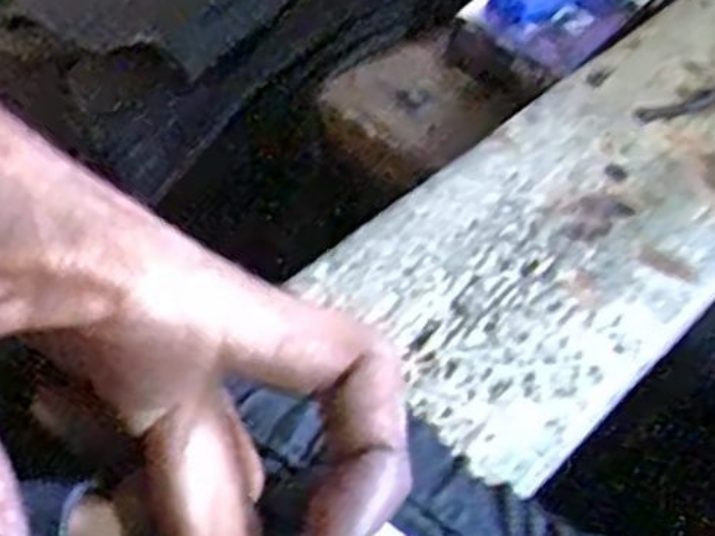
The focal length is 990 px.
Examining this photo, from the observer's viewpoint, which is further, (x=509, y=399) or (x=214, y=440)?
(x=509, y=399)

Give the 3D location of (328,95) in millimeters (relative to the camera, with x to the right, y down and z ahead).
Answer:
(-11, -67, 388)

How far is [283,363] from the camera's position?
0.626 feet

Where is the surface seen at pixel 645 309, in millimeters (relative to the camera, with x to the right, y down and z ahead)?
(88, 13, 302)

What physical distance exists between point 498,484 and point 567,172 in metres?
0.122

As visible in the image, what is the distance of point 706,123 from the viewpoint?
358mm

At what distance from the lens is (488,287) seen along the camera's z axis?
301 millimetres

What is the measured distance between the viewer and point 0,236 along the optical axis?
0.175m

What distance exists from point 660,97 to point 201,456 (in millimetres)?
242

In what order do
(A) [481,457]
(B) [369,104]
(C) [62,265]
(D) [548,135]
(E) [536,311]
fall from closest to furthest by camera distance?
(C) [62,265] → (A) [481,457] → (E) [536,311] → (D) [548,135] → (B) [369,104]

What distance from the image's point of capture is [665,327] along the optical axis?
30.2 centimetres

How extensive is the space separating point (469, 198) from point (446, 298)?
0.041 metres

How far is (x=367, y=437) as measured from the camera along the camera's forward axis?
7.55 inches

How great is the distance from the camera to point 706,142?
1.152 feet

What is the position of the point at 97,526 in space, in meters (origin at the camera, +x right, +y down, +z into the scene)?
(-0.053, 0.053, 0.201)

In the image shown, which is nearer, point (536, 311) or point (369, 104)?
point (536, 311)

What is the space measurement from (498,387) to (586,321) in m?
0.038

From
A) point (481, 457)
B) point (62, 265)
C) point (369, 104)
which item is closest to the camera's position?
point (62, 265)

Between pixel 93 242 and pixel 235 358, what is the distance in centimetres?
3.4

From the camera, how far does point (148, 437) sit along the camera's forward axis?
19.8 cm

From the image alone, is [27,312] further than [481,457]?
No

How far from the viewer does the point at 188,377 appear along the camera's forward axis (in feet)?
0.624
